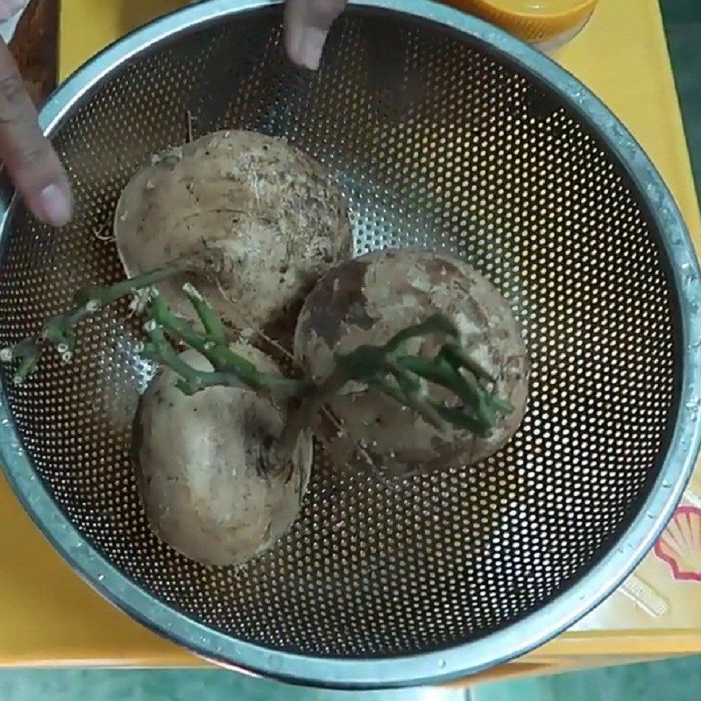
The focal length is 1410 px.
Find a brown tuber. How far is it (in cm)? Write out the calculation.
Position in the image: (385, 315)
Edge pixels: (358, 258), (465, 463)
Apparent span = sqrt((465 - 358)^2 + (463 - 258)^2) = 231 px
Physical span: about 9.7 cm
Distance = focal length * physical span / apparent span = 1410 * 9.7 / 231 = 59.2 cm
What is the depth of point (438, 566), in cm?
64.4
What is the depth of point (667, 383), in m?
0.628
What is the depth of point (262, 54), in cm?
66.6
